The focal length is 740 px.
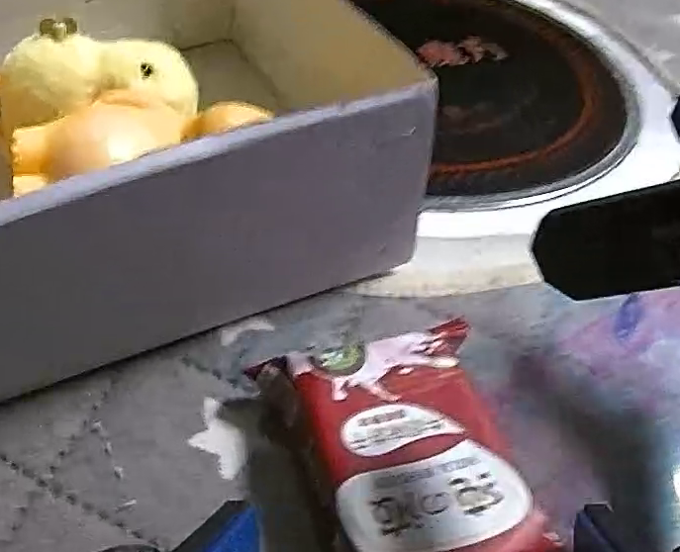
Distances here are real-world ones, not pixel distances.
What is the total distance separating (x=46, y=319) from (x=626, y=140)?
253 mm

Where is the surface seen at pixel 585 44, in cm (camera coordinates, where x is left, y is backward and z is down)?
(-13.3, -38.1, -13.2)

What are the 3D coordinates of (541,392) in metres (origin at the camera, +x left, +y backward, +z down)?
(-0.058, -0.205, 0.033)

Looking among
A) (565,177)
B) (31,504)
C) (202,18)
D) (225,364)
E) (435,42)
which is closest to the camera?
(31,504)

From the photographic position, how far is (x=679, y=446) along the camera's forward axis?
19.2 cm

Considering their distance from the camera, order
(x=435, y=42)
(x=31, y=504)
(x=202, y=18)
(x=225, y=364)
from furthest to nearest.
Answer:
1. (x=435, y=42)
2. (x=202, y=18)
3. (x=225, y=364)
4. (x=31, y=504)

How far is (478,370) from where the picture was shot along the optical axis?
210mm

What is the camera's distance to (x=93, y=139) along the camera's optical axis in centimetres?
20.4

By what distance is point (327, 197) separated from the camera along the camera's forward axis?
20.2 centimetres

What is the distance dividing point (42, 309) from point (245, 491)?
2.75 inches

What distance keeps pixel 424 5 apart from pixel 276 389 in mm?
287

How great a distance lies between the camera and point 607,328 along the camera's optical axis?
0.733ft

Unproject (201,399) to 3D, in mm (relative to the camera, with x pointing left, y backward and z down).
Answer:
(39, -200, 33)

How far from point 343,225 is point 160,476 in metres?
0.086

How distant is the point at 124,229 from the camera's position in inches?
6.89

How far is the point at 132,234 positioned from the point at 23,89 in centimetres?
9.5

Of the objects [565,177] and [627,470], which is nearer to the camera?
[627,470]

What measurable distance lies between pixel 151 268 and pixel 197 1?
0.187 m

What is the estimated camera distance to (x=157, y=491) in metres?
0.179

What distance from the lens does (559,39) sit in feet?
1.253

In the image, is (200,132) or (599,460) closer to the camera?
(599,460)

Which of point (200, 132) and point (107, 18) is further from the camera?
point (107, 18)

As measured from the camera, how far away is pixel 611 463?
0.188 m
